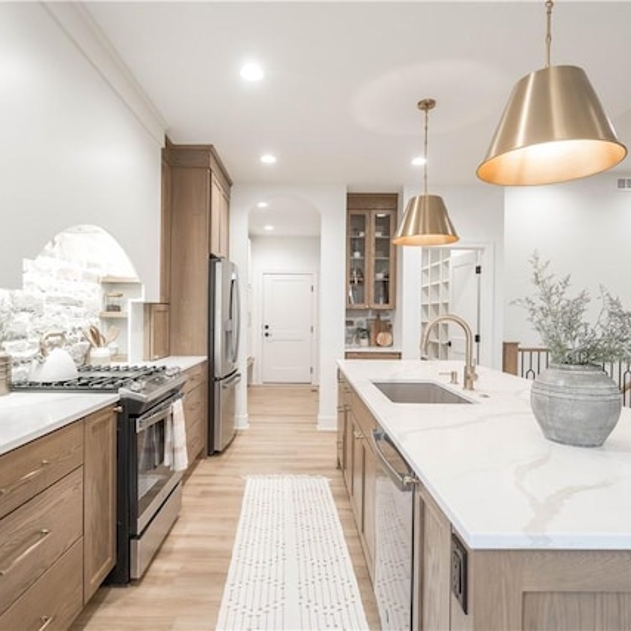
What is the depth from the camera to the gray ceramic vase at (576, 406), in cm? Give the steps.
Opposite edges: (530, 405), (622, 405)
Physical span parallel to the image plane ≈ 25.4 cm
Apparent span = 622 − 530 = 92 px
Focal length ≈ 420 px
Distance from the camera = focal length × physical span ÷ apparent span = 420 × 25.4 ÷ 92 = 116.0 cm
